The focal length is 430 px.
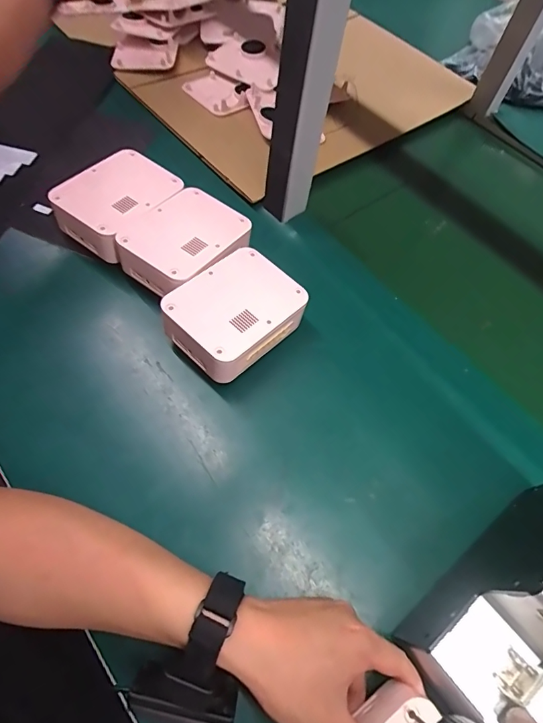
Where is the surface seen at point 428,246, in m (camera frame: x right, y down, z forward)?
(0.215, -0.158, 0.589)

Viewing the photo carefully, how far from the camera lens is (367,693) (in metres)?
0.311

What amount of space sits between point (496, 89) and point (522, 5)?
0.105m

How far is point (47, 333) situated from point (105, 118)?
35.4cm

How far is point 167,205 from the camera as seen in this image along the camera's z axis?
47.9 centimetres

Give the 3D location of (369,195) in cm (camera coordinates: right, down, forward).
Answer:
(13.8, -23.3, 60.4)

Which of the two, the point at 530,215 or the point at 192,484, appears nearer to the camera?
the point at 192,484

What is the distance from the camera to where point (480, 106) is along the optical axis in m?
0.706

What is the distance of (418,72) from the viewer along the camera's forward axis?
75.2cm

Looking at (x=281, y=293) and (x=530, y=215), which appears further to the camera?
(x=530, y=215)

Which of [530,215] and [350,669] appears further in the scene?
[530,215]

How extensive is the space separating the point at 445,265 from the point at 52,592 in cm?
56.7

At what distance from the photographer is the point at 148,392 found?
427 mm

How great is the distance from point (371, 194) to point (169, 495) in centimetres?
48.2

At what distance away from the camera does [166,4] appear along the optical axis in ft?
2.338

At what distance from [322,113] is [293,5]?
94 millimetres

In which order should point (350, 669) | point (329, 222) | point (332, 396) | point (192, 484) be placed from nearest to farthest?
1. point (350, 669)
2. point (192, 484)
3. point (332, 396)
4. point (329, 222)

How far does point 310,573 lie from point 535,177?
0.740 metres

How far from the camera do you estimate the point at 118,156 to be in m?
0.516

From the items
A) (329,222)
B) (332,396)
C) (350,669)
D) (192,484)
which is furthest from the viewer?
(329,222)

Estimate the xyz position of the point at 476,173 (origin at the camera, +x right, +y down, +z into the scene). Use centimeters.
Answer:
(35.0, -32.2, 73.3)

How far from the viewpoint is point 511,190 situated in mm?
741

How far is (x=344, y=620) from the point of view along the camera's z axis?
0.295 metres
